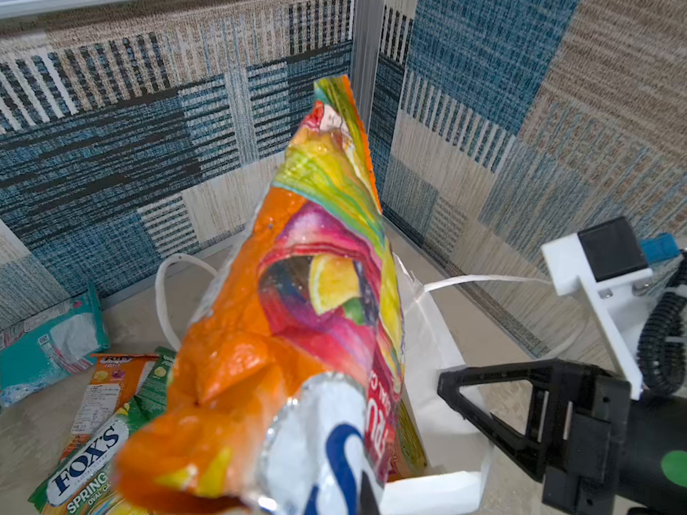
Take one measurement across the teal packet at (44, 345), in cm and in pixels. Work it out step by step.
Real size: about 10.2 cm
Edge pixels: (29, 317), (62, 379)
Size in the image = sqrt((62 - 29)^2 + (379 - 317)^2) = 70 px
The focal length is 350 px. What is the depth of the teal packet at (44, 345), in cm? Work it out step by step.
Depth = focal length * real size / size in the image = 350 * 10.2 / 70 = 51.0 cm
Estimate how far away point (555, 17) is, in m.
0.384
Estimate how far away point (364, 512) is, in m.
0.077
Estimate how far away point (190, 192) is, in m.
0.571
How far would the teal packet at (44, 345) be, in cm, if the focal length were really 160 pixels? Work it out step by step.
Depth = focal length * real size / size in the image = 160 * 10.2 / 70 = 23.3 cm
